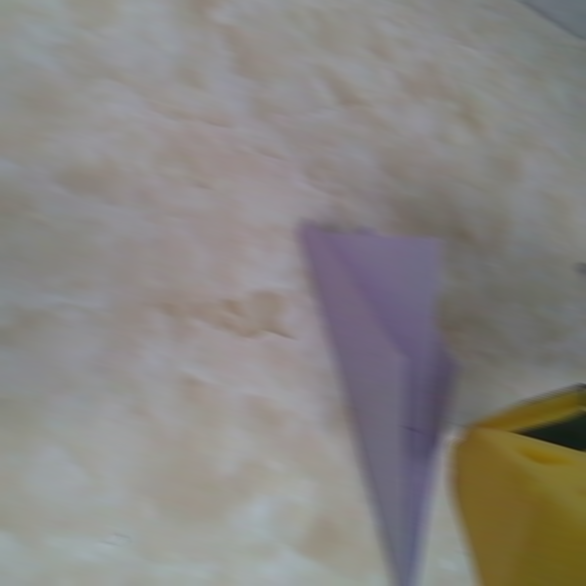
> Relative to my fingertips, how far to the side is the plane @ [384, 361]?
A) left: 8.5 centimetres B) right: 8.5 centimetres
B
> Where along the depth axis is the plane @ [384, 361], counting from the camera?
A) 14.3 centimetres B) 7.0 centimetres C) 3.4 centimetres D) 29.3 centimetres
D
